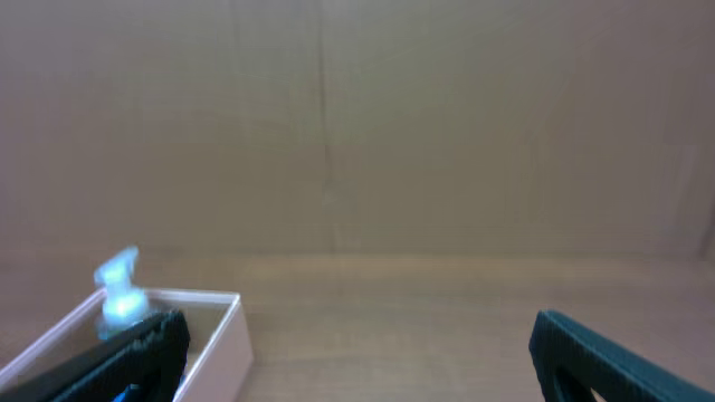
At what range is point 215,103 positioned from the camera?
611mm

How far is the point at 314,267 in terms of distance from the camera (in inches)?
26.31

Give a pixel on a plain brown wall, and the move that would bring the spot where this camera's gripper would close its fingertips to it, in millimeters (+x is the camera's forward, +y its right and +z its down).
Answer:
[358, 123], offset (510, 7, -161)

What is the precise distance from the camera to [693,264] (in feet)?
2.06

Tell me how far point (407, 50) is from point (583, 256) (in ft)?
1.61

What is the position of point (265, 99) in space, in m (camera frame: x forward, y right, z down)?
(0.602, -0.148, -0.165)

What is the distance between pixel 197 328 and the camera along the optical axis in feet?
1.51

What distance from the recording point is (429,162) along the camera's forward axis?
2.037ft

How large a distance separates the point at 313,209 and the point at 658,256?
0.64 metres

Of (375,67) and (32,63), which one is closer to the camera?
(375,67)

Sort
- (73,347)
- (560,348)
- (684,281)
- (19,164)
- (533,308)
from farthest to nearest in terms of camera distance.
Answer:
(19,164), (684,281), (533,308), (73,347), (560,348)

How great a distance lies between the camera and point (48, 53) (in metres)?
0.60

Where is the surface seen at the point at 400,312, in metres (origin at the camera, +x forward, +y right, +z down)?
(0.546, 0.070, 0.170)

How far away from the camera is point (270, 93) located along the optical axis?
1.958 feet

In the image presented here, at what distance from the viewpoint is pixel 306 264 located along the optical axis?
68.1 centimetres

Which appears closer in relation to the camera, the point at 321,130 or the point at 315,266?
the point at 321,130

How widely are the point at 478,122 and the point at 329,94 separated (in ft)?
0.81

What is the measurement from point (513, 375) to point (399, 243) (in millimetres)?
307
